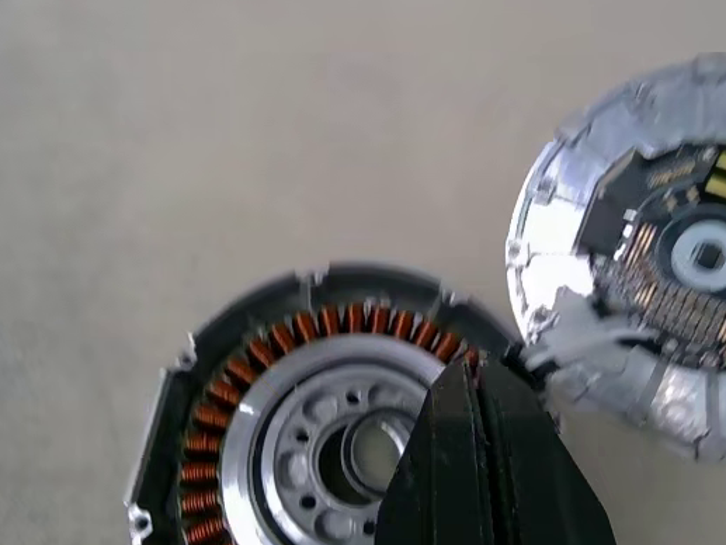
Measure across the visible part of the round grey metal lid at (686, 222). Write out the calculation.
Real span ≈ 8.6 cm
Edge pixels: (686, 63), (686, 452)
Span in the image = 452 − 63 = 389 px
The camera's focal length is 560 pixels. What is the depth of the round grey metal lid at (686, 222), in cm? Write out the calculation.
Distance from the camera = focal length × real span ÷ span in the image = 560 × 8.6 ÷ 389 = 12.4 cm
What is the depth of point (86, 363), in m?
0.134
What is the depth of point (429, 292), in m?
0.131
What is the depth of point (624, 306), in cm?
12.2
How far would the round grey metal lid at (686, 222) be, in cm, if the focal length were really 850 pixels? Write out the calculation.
Distance from the camera = focal length × real span ÷ span in the image = 850 × 8.6 ÷ 389 = 18.8 cm
